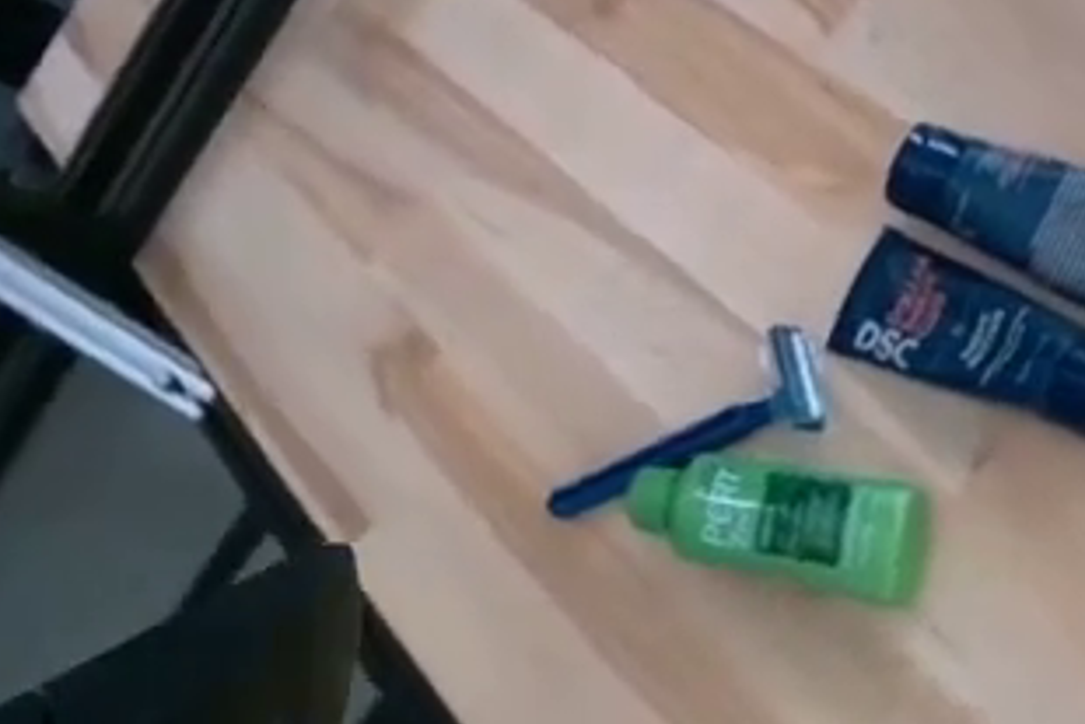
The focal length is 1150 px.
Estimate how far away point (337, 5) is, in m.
0.56
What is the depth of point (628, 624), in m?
0.40
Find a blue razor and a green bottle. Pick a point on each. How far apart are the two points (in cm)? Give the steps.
Blue razor: pixel (792, 410), depth ≈ 36.7 cm
Green bottle: pixel (764, 519), depth ≈ 35.4 cm
Difference in the image plane ≈ 3.5 cm
Depth difference = 36.7 - 35.4 = 1.3 cm
Total distance = √(difference in the image plane² + depth difference²) = √(3.5² + 1.3²) = 3.7 cm
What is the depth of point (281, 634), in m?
0.09
